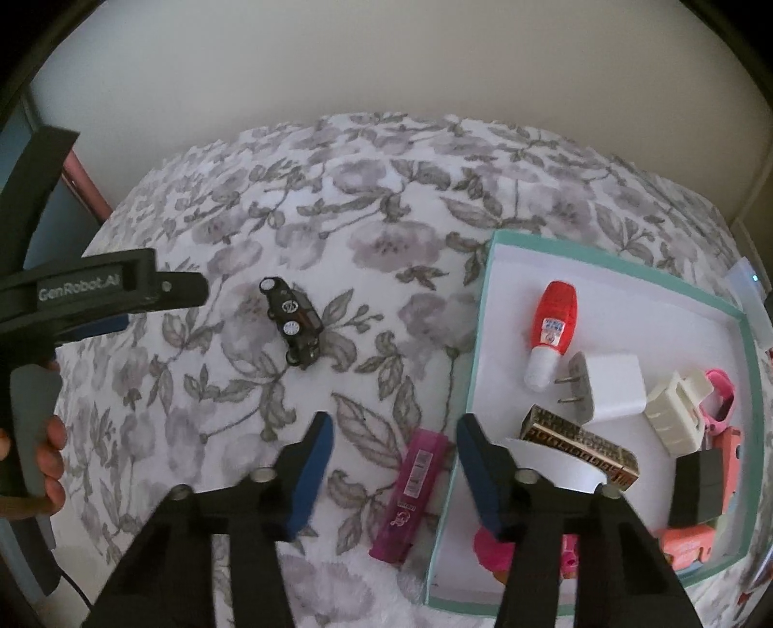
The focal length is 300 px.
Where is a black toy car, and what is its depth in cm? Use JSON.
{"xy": [299, 323], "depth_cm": 17.5}
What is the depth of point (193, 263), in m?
0.263
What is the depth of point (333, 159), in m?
0.299
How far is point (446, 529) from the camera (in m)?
0.138
